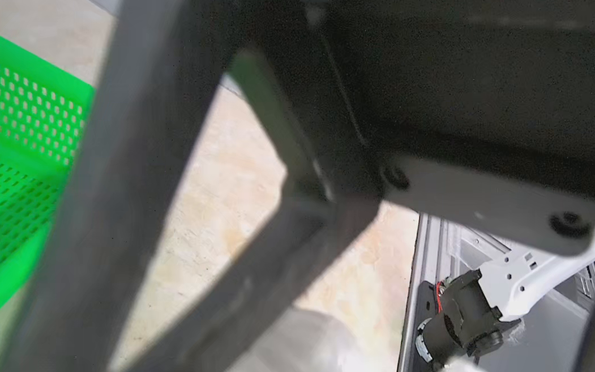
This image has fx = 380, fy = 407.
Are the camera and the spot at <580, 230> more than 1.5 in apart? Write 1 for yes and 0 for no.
1
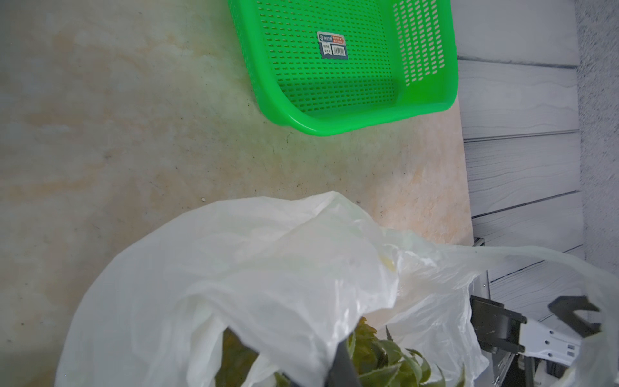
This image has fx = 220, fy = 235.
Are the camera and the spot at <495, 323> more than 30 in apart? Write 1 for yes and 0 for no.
0
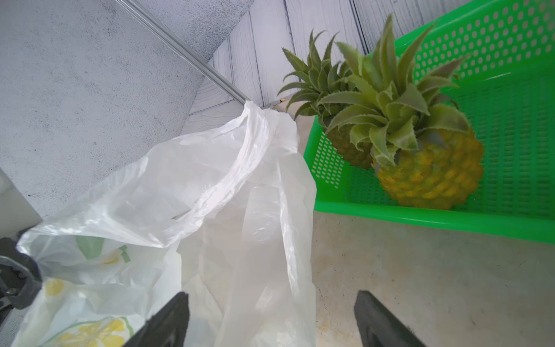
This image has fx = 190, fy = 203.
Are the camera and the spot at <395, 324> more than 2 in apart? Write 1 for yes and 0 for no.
1
